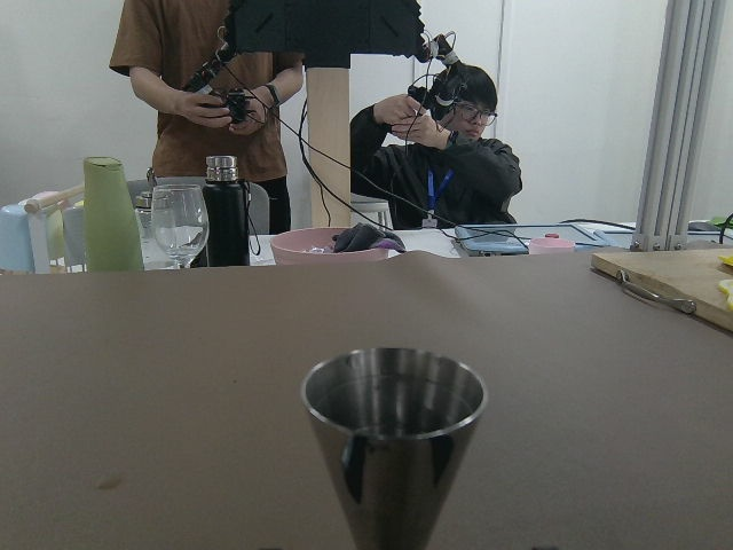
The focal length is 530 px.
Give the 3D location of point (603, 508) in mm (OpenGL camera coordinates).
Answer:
(116, -113, -261)

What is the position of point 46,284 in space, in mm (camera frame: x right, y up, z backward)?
(-367, -7, -608)

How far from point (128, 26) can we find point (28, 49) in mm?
1085

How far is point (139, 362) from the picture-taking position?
0.415 m

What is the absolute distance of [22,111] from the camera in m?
2.247

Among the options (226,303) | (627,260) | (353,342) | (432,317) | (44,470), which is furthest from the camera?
(627,260)

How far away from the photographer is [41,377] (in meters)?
0.392

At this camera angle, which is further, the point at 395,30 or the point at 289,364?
the point at 395,30

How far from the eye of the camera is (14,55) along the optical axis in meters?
2.180

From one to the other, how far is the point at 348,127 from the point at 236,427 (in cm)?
100.8

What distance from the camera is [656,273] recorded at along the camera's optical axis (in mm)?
587

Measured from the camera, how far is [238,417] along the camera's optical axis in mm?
339

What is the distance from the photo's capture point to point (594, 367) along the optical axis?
40.9 centimetres

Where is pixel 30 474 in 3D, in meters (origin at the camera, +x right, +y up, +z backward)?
(-0.181, -0.106, -0.284)

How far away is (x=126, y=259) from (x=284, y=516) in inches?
21.90

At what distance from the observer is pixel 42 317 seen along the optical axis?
506 millimetres

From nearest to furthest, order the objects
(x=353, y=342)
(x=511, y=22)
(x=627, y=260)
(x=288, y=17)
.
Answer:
(x=353, y=342) → (x=627, y=260) → (x=288, y=17) → (x=511, y=22)

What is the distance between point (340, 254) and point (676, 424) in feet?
1.674

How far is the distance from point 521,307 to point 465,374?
41.2cm

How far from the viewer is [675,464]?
11.54 inches

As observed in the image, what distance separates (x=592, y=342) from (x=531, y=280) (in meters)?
0.179

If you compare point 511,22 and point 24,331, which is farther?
point 511,22
